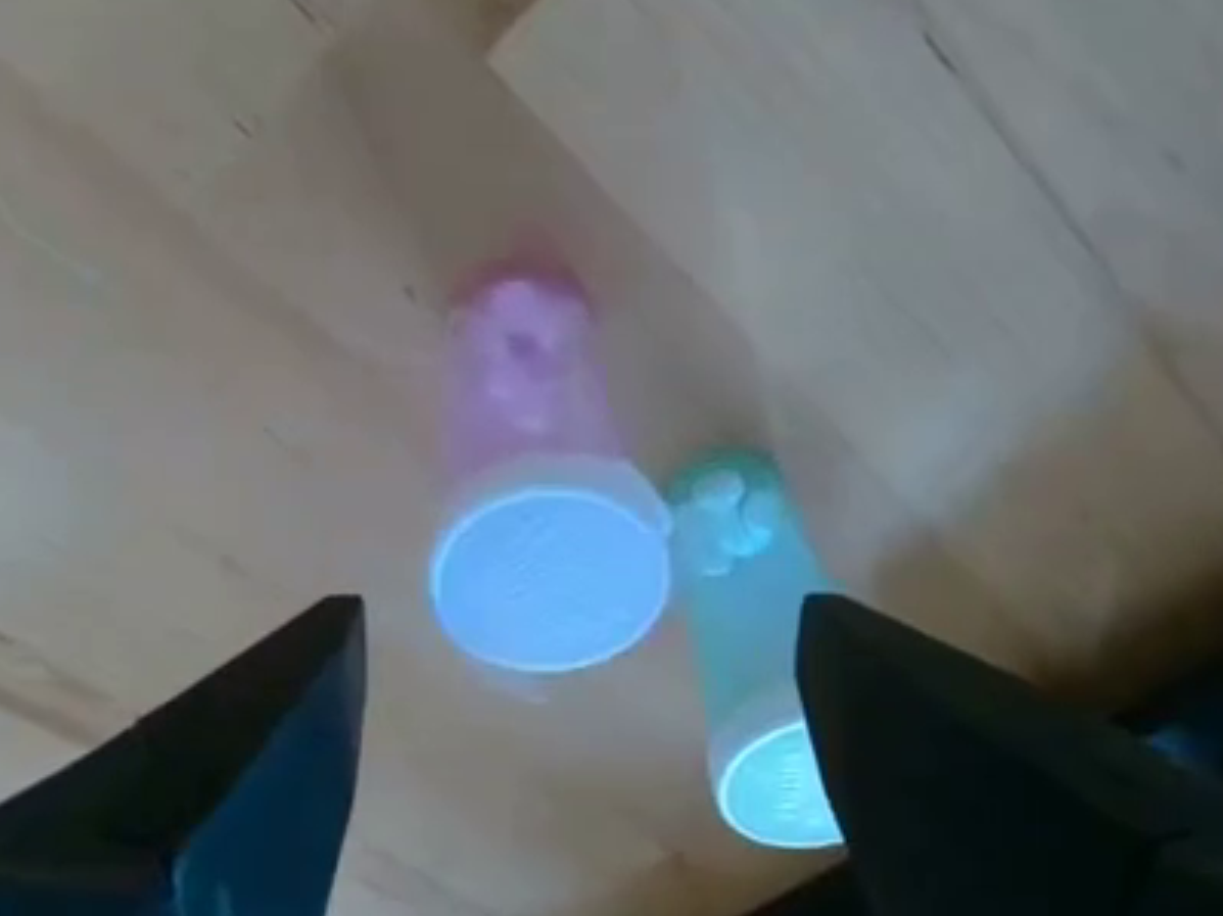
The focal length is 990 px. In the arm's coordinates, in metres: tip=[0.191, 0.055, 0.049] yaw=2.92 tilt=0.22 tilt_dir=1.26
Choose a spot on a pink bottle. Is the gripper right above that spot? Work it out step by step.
Pink bottle: pixel (525, 500)
Going straight down, the gripper lands at: (601, 591)
Gap right in the picture ≈ -0.009 m
Gap up in the picture ≈ 0.013 m
Picture right, in the arm's axes = (cos(yaw), sin(yaw)) = (cos(2.92), sin(2.92)) = (-0.976, 0.220)
Picture up, in the arm's axes = (-sin(yaw), cos(yaw)) = (-0.220, -0.976)
Move = gap right · picture right + gap up · picture up = -0.009 · (-0.976, 0.220) + 0.013 · (-0.220, -0.976) = (0.006, -0.015) m
New position = tip + move = (0.191, 0.055) + (0.006, -0.015) = (0.197, 0.040) m
Length of the move = √(0.006² + (-0.015)²) = 0.016 m
Lined up (within 0.02 m)? 0.016 < 0.02, so yes
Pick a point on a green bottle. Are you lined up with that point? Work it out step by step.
Green bottle: pixel (758, 654)
Going straight down, the gripper lands at: (601, 591)
Gap right in the picture ≈ 0.024 m
Gap up in the picture ≈ -0.025 m
Picture right, in the arm's axes = (cos(yaw), sin(yaw)) = (cos(2.92), sin(2.92)) = (-0.976, 0.220)
Picture up, in the arm's axes = (-sin(yaw), cos(yaw)) = (-0.220, -0.976)
Move = gap right · picture right + gap up · picture up = 0.024 · (-0.976, 0.220) + (-0.025) · (-0.220, -0.976) = (-0.018, 0.030) m
New position = tip + move = (0.191, 0.055) + (-0.018, 0.030) = (0.173, 0.085) m
Length of the move = √((-0.018)² + 0.030²) = 0.035 m
Lined up (within 0.02 m)? 0.035 ≥ 0.02, so no
